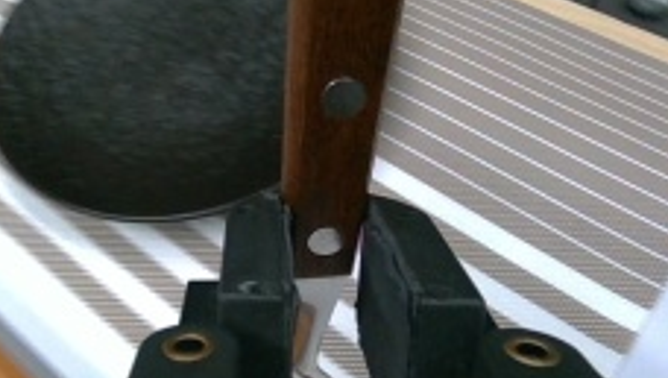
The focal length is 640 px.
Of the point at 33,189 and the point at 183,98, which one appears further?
the point at 183,98

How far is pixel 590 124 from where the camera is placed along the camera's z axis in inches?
12.31

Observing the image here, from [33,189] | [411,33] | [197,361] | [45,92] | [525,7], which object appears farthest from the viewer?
[525,7]

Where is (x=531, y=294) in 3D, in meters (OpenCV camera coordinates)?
(0.079, 0.043, 0.267)

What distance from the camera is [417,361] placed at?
73 mm

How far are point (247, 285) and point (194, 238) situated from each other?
0.709 feet

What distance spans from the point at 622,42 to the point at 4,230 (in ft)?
1.078

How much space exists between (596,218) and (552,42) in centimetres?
11.1

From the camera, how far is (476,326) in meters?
0.072

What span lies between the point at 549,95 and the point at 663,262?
95 mm

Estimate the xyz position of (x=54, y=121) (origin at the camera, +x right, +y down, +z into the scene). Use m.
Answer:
(-0.137, -0.033, 0.300)

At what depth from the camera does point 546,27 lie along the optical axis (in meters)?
0.359

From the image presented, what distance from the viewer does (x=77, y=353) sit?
0.254 meters

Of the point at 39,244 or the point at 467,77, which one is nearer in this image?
the point at 39,244

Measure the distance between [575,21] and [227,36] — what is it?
190mm

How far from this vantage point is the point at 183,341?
0.221 ft

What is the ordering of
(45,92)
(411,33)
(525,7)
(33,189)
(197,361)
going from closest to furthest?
(197,361)
(33,189)
(45,92)
(411,33)
(525,7)

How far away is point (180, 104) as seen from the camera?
31.1 cm

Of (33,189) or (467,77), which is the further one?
(467,77)

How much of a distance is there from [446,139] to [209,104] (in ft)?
0.378

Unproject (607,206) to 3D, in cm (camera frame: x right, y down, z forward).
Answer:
(11.6, 0.8, 28.8)

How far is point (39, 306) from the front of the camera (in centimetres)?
26.5

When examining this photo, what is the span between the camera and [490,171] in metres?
0.299
